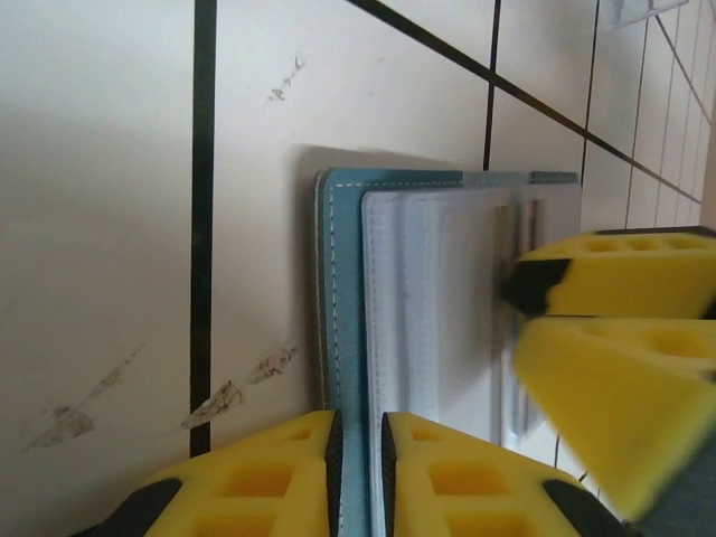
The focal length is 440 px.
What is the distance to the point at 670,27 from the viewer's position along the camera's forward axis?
1.084 feet

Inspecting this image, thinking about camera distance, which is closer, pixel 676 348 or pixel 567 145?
pixel 676 348

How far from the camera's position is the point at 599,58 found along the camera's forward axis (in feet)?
0.720

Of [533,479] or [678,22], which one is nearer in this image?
[533,479]

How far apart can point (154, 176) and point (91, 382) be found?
0.033 metres

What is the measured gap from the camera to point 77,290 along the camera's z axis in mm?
63

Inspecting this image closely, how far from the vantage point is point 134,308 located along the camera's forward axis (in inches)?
2.72

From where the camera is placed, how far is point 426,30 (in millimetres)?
116

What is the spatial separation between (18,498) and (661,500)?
0.108 m

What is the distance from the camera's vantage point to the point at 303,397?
97 mm

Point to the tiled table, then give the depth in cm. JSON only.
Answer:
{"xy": [112, 224], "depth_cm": 6.6}

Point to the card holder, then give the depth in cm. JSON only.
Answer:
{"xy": [431, 280], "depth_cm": 10.6}

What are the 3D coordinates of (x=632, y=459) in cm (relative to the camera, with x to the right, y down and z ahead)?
(5.4, 3.7, 8.5)

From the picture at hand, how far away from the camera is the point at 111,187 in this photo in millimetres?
65

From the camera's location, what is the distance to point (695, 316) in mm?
128

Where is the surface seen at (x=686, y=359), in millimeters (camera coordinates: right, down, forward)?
(62, 17, 82)

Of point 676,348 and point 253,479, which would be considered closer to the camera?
point 253,479

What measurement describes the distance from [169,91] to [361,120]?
45 millimetres

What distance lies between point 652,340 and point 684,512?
0.033m
